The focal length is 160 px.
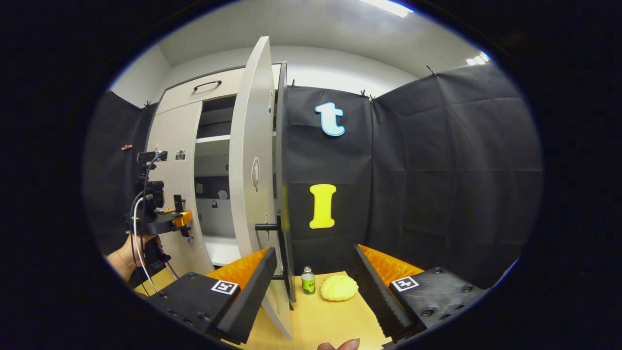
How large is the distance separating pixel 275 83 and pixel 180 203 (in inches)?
12.05

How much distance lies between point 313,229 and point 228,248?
0.325 meters

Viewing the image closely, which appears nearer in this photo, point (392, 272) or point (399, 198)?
point (392, 272)

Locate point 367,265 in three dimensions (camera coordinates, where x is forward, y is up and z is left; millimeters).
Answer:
(92, -71, -40)

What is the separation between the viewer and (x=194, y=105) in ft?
0.685

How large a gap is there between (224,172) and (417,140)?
0.662 meters

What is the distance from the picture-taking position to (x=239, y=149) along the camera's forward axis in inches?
3.65

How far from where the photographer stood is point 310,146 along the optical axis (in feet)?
1.869

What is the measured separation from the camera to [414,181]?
47.7cm

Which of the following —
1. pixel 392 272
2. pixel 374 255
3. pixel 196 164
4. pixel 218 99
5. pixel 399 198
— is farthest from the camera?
pixel 399 198

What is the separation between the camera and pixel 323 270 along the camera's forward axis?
1.880ft

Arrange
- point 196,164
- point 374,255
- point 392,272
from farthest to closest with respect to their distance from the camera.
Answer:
point 196,164
point 374,255
point 392,272

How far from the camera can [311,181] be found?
0.566 m

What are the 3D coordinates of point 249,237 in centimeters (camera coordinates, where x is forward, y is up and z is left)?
(9.5, -4.6, 4.3)

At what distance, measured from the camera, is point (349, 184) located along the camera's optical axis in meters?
0.614

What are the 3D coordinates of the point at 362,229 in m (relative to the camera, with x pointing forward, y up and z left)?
(0.632, -0.253, -0.222)

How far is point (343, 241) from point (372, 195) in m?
0.260

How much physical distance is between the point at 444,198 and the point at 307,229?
501mm

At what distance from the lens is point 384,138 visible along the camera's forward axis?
2.034 ft

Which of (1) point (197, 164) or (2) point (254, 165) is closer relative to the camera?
(2) point (254, 165)

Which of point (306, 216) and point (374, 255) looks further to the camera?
point (306, 216)

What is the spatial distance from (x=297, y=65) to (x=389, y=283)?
95.0 cm

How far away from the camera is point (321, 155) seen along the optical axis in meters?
0.581
